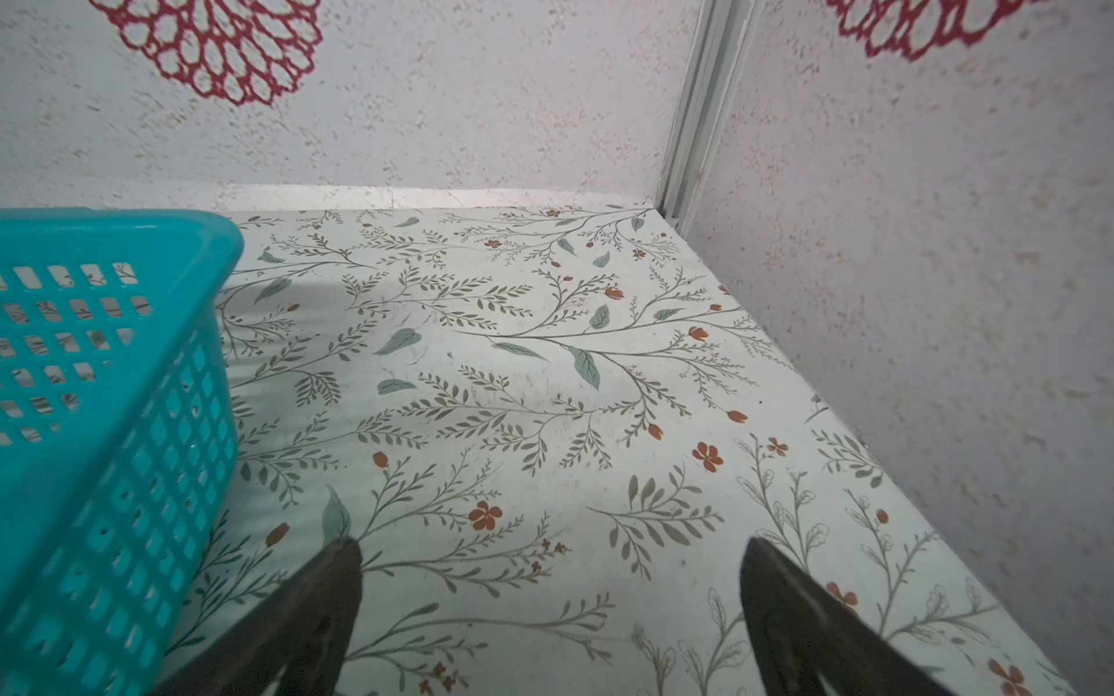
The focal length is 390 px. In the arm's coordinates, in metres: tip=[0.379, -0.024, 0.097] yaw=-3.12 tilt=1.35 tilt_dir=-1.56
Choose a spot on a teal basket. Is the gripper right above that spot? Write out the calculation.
Teal basket: pixel (118, 426)
Going straight down, the gripper lands at: (536, 664)
Offset right in the picture ≈ -0.101 m
Offset up in the picture ≈ 0.017 m
Picture right, in the arm's axes = (cos(yaw), sin(yaw)) = (cos(-3.12), sin(-3.12)) = (-1.000, -0.022)
Picture up, in the arm's axes = (-sin(yaw), cos(yaw)) = (0.022, -1.000)
Move = offset right × picture right + offset up × picture up = -0.101 × (-1.000, -0.022) + 0.017 × (0.022, -1.000) = (0.101, -0.015) m
Target = tip + move = (0.379, -0.024) + (0.101, -0.015) = (0.480, -0.039) m
Distance to move = √(0.101² + (-0.015)²) = 0.102 m
Lined up (within 0.02 m)? 0.102 ≥ 0.02, so no
